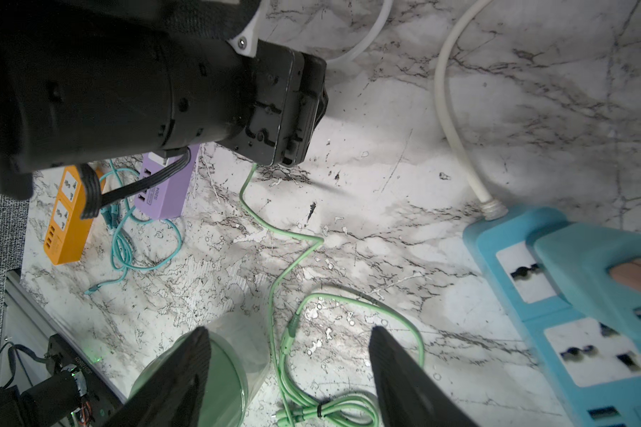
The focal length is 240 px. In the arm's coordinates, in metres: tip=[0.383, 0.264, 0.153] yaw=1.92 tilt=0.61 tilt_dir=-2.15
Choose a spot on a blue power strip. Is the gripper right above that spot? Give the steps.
Blue power strip: pixel (549, 296)
Where the gripper would land: (349, 267)
Offset right in the image ≈ 0.126 m
Offset up in the image ≈ 0.001 m
Image right, in the arm's axes = (cos(yaw), sin(yaw)) = (cos(1.92), sin(1.92)) = (-0.342, 0.940)
Image up, in the arm's axes = (-sin(yaw), cos(yaw)) = (-0.940, -0.342)
Move = offset right × image right + offset up × image up = 0.126 × (-0.342, 0.940) + 0.001 × (-0.940, -0.342) = (-0.044, 0.118) m
Target = tip + move = (0.383, 0.264) + (-0.044, 0.118) = (0.339, 0.382) m
Length of the move = √((-0.044)² + 0.118²) = 0.126 m
Lined up (within 0.02 m)? 0.126 ≥ 0.02, so no
